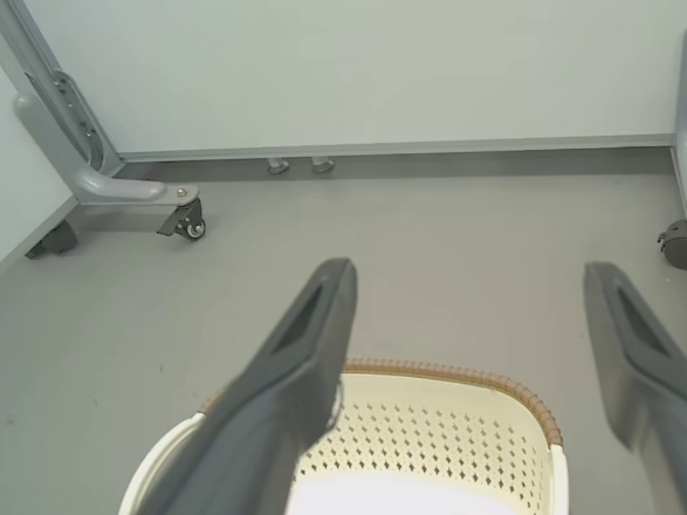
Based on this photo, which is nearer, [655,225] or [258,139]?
[655,225]

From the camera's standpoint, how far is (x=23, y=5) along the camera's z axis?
93.5 cm

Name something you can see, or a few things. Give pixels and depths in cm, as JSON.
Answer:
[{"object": "basket", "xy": [426, 500], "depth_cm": 53.5}]

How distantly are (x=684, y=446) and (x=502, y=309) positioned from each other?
0.636 meters

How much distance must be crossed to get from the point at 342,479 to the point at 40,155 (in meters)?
0.692

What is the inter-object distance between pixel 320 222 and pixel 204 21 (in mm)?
335

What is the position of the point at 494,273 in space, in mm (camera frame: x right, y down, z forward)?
(195, 21, 730)

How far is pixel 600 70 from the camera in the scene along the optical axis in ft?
2.311

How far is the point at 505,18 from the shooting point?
2.306 ft

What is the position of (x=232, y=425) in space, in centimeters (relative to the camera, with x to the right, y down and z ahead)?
(-1.4, 2.1, 7.7)

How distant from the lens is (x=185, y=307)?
2.829 ft

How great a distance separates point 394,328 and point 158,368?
1.008ft

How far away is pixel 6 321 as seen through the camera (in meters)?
0.955

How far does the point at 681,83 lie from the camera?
666mm

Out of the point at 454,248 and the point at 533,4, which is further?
the point at 454,248

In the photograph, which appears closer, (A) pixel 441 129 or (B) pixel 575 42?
(B) pixel 575 42

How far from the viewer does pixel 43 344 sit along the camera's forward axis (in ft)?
2.920

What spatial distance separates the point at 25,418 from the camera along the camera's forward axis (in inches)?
31.12
